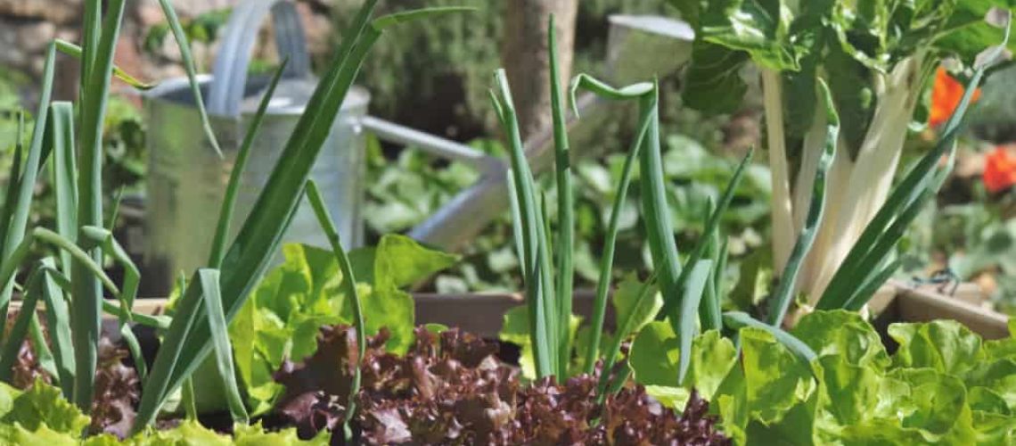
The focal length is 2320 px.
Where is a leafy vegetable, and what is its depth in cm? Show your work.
Position in the image: (325, 304)
Endpoints: (233, 355), (451, 255)
Apparent size = sqrt((451 - 233)**2 + (355 - 255)**2) = 240 px
Actual size ~ 21.0 cm
Depth = focal length * actual size / apparent size = 2320 * 21.0 / 240 = 203.0 cm
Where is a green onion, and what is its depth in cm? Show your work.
Position in the image: (348, 292)
Endpoints: (311, 180), (352, 438)
Apparent size = sqrt((352 - 311)**2 + (438 - 180)**2) = 261 px
Actual size ~ 19.5 cm
Depth = focal length * actual size / apparent size = 2320 * 19.5 / 261 = 173.3 cm
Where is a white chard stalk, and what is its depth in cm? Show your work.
Position in the image: (862, 176)
Endpoints: (809, 300), (922, 52)
Apparent size = sqrt((922 - 809)**2 + (300 - 52)**2) = 273 px
Actual size ~ 25.7 cm
Depth = focal length * actual size / apparent size = 2320 * 25.7 / 273 = 218.4 cm
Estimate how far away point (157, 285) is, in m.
2.757
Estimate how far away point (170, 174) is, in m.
2.682
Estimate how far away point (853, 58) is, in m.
2.114
